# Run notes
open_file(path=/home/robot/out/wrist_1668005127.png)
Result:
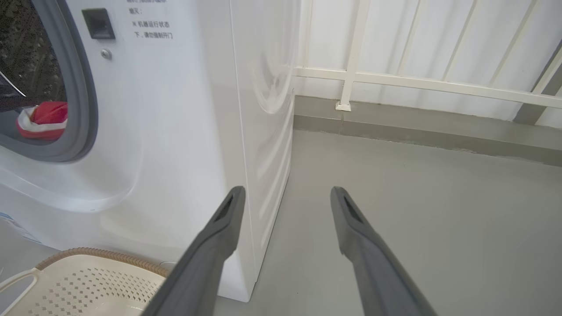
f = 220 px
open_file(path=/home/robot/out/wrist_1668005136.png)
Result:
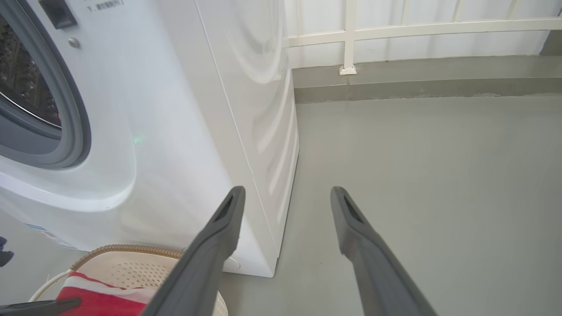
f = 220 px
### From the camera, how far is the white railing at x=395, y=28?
773 mm

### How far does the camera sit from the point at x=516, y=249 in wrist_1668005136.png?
380 mm

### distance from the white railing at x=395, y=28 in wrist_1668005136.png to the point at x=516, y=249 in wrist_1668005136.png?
758 mm

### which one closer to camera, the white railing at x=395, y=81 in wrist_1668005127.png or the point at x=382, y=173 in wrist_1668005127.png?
the point at x=382, y=173 in wrist_1668005127.png

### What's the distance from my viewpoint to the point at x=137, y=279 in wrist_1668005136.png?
427 mm

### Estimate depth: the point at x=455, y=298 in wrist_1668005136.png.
346 mm

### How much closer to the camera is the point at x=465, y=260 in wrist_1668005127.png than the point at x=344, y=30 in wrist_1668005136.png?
327 mm

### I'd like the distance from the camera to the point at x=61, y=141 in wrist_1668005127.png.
256 mm

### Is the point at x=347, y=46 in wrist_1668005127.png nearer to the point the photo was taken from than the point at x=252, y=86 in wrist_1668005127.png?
no

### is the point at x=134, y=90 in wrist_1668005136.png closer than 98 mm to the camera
no

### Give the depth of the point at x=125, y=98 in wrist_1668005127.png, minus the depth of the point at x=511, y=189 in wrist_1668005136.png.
-273 mm

